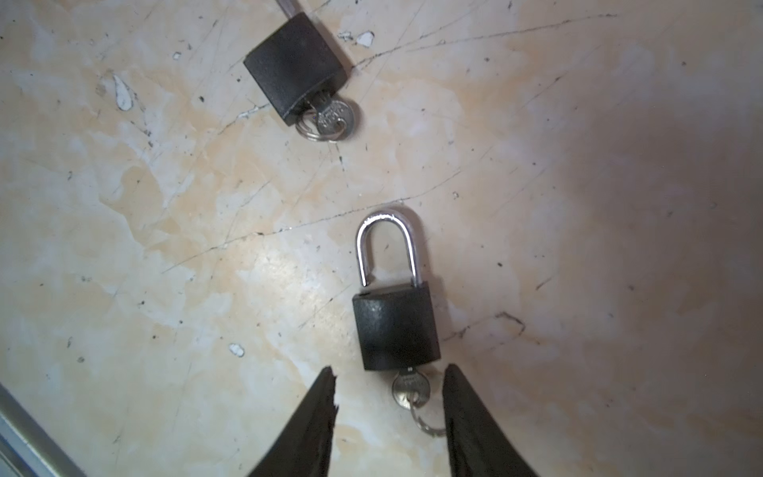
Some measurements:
Please report the distance between the fingertips and the dark padlock at (298, 72). -> Approximately 0.115 meters
